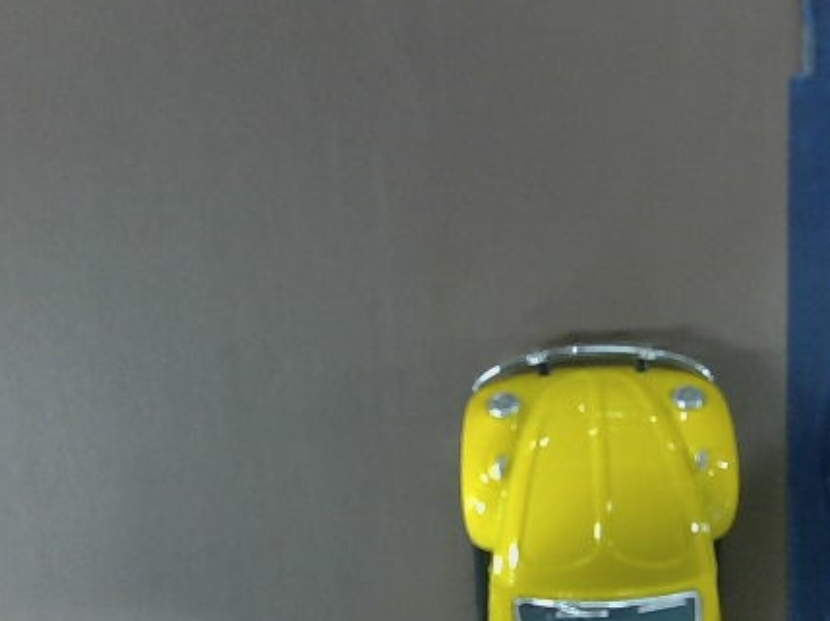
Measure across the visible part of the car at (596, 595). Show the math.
Real span ≈ 3.7 cm
Edge pixels: (488, 595), (718, 595)
Span in pixels = 718 - 488 = 230 px
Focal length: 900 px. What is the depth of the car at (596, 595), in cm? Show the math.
Distance = focal length × real span / span in pixels = 900 × 3.7 / 230 = 14.5 cm
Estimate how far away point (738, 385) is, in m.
0.170
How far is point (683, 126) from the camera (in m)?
0.163
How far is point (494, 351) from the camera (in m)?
0.168
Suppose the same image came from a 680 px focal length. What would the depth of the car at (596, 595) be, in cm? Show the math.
Distance = focal length × real span / span in pixels = 680 × 3.7 / 230 = 10.9 cm
